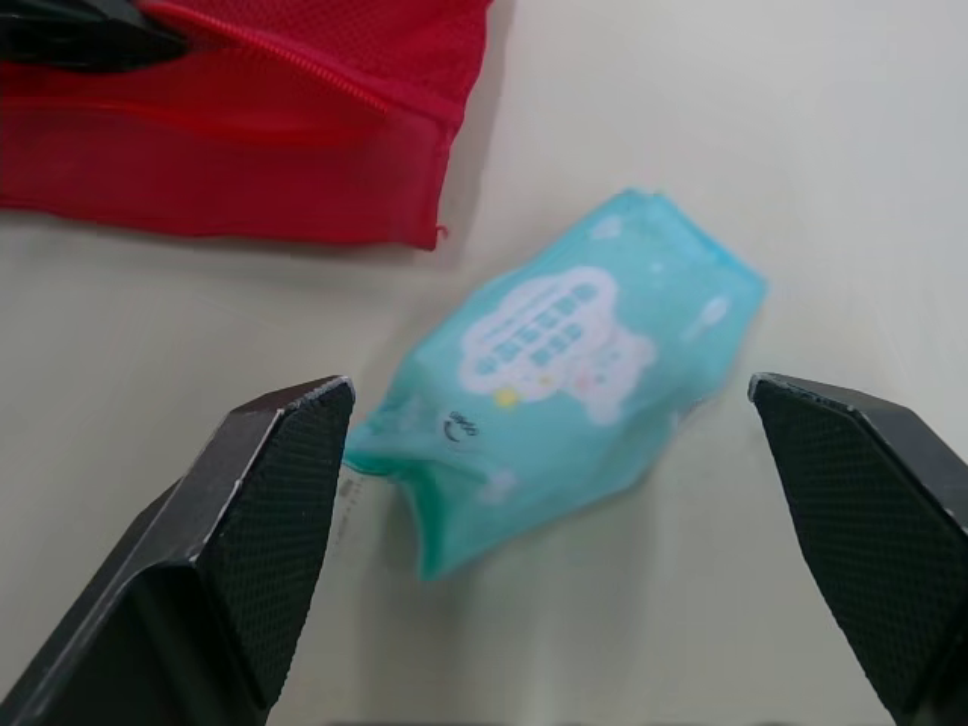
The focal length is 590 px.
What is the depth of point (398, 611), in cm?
11.2
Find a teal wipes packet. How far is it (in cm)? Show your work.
Pixel: (558, 341)
Opposite edges: (491, 282), (630, 484)
Size in the image = sqrt((630 - 491)**2 + (484 - 282)**2) = 245 px
Physical size ~ 5.4 cm
Distance = focal length * physical size / size in the image = 590 * 5.4 / 245 = 13.0 cm
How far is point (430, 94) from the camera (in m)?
0.169
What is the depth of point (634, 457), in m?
0.124
